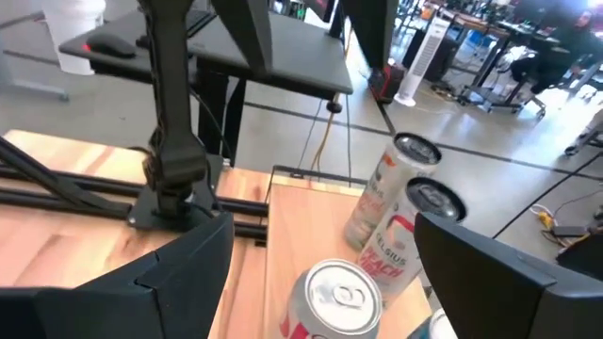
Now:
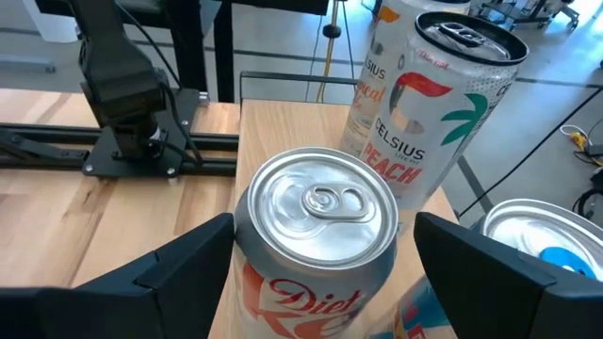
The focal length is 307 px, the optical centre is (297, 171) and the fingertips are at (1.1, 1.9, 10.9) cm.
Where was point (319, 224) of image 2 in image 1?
[340, 307]
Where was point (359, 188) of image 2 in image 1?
[362, 289]
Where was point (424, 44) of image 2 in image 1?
[410, 204]
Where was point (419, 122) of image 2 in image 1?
[403, 243]
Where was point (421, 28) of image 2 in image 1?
[408, 191]
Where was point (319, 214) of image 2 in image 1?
[341, 302]
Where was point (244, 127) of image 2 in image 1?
[273, 213]
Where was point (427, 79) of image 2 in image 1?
[410, 222]
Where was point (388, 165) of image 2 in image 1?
[382, 264]
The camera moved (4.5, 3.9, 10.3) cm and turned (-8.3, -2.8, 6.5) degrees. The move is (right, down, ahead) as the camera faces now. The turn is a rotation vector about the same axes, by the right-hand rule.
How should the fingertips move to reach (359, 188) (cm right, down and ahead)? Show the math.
Same point in image 1: (362, 289)
Lens distortion: small
Without the rotation = (362, 289) rotated by (8.3, 2.8, -6.5) degrees = (385, 233)
Parallax in y = 233 − 188 = 45 px
Pixels from centre = 233 − 171 = 62 px
Depth = (focal length × move down − pixels from centre × move ahead) / parallax = (307 × 3.9 − 62 × 10.3) / 45 = (1197.3 − 638.6) / 45 = 558.7 / 45 = 12.4 cm
Right of the camera = (x − centre x) × depth / focal length = (359 − 297) × 12.4 / 307 = 2.5 cm
Down from the camera = (y − centre y) × depth / focal length = (188 − 171) × 12.4 / 307 = 0.7 cm
From the fingertips = (right, down, depth) − fingertips = (2.5, 0.7, 12.4) − (1.1, 1.9, 10.9) = (1.4, -1.2, 1.5) cm
Between the fingers? no
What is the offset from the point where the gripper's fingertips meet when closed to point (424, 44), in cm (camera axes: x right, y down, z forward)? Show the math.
Same point in image 1: (410, 204)
Lens distortion: small
Without the rotation = (410, 204) rotated by (8.3, 2.8, -6.5) degrees = (428, 146)
Parallax in y = 146 − 44 = 102 px
Pixels from centre = 146 − 171 = -25 px
Depth = (focal length × move down − pixels from centre × move ahead) / parallax = (307 × 3.9 − (-25) × 10.3) / 102 = (1197.3 − (-257.5)) / 102 = 1454.8 / 102 = 14.3 cm
Right of the camera = (x − centre x) × depth / focal length = (424 − 297) × 14.3 / 307 = 5.9 cm
Down from the camera = (y − centre y) × depth / focal length = (44 − 171) × 14.3 / 307 = -5.9 cm
From the fingertips = (right, down, depth) − fingertips = (5.9, -5.9, 14.3) − (1.1, 1.9, 10.9) = (4.8, -7.8, 3.4) cm
Between the fingers? no
